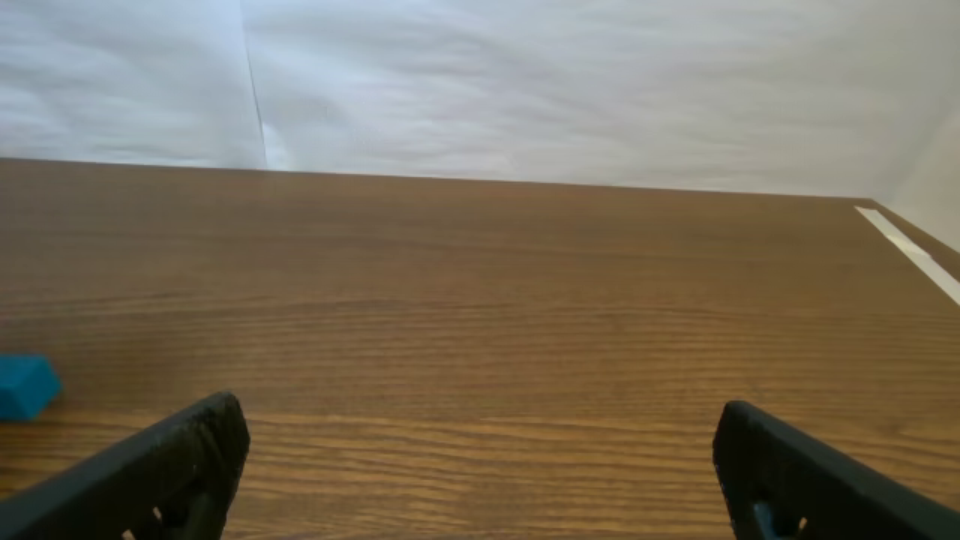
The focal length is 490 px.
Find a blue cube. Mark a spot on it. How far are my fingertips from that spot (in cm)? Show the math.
Where the fingertips would meet: pixel (479, 426), depth ~ 9.9 cm
Blue cube: pixel (27, 377), depth ~ 28.4 cm
Ahead = object depth - fingertip depth = 28.4 - 9.9 = 18.5 cm
Right of the fingertips ~ -26.2 cm
Down from the fingertips ~ 2.9 cm
Total distance = sqrt(ahead**2 + right**2 + down**2) = sqrt(18.5**2 + (-26.2)**2 + 2.9**2) = 32.2 cm
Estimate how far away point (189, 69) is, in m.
0.55
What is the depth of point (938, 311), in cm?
44.2
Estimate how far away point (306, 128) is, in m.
0.58
